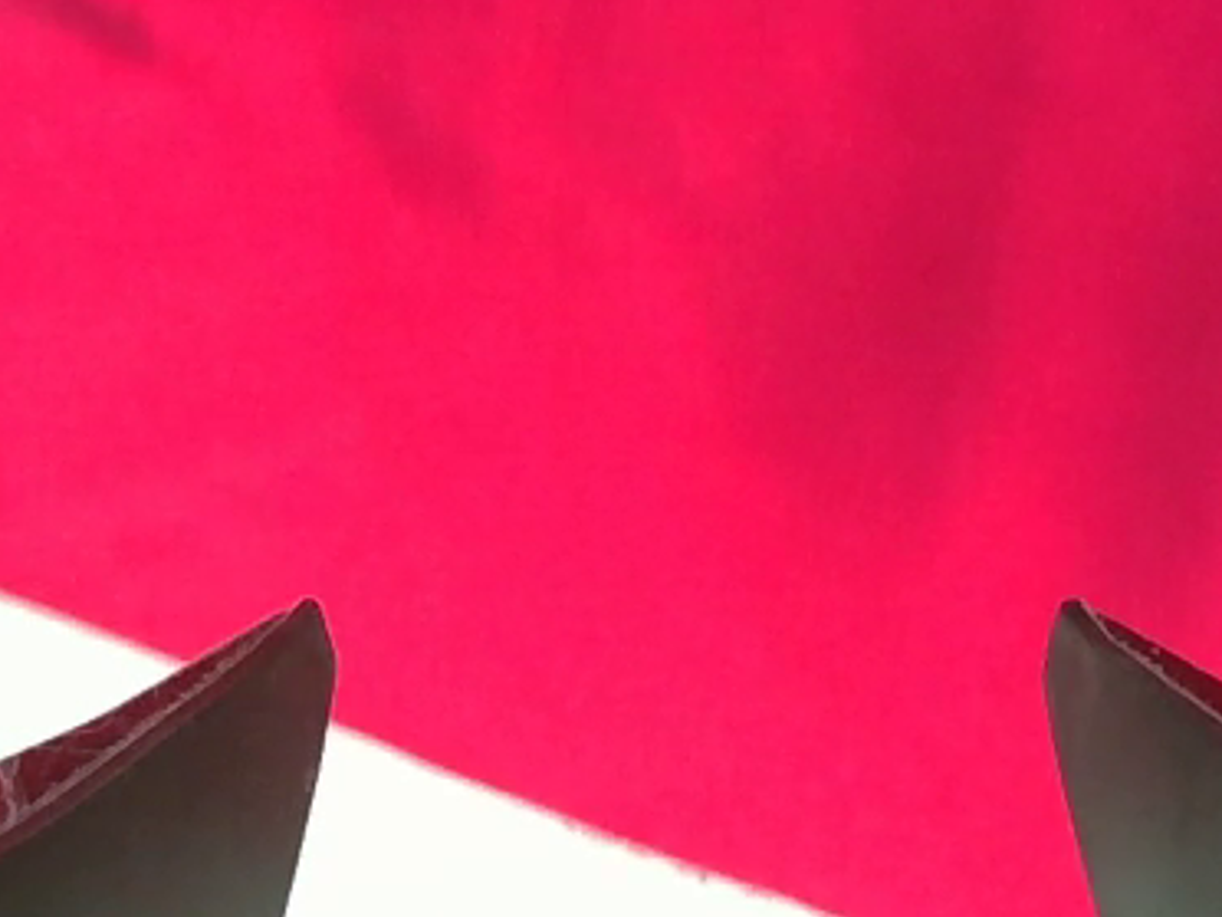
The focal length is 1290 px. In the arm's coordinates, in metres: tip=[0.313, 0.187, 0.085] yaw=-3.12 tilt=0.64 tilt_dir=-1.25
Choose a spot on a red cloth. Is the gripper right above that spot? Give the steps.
Red cloth: pixel (688, 198)
Going straight down, the gripper lands at: (780, 483)
Error right in the picture ≈ -0.015 m
Error up in the picture ≈ 0.047 m
Picture right, in the arm's axes = (cos(yaw), sin(yaw)) = (cos(-3.12), sin(-3.12)) = (-1.000, -0.022)
Picture up, in the arm's axes = (-sin(yaw), cos(yaw)) = (0.022, -1.000)
Move = error right × picture right + error up × picture up = -0.015 × (-1.000, -0.022) + 0.047 × (0.022, -1.000) = (0.016, -0.047) m
Target = tip + move = (0.313, 0.187) + (0.016, -0.047) = (0.329, 0.140) m
Distance to move = √(0.016² + (-0.047)²) = 0.050 m
Lined up (within 0.02 m)? 0.050 ≥ 0.02, so no
